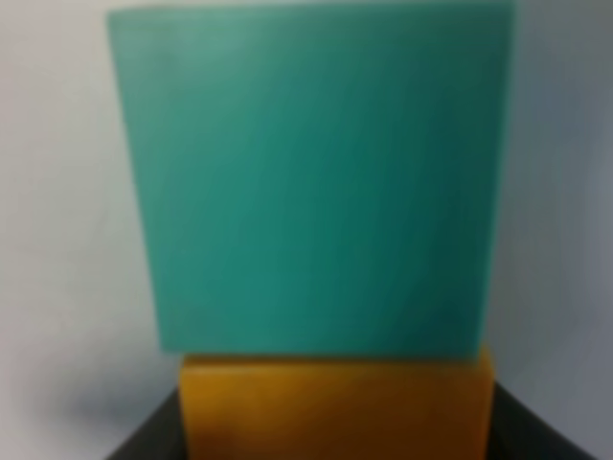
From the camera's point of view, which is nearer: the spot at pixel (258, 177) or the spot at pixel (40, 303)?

The spot at pixel (258, 177).

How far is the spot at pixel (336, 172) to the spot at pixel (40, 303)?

0.070 metres.

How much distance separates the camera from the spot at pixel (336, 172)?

0.073 metres.

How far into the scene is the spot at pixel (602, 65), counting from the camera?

0.096 metres.

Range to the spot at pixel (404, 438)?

0.088 metres.

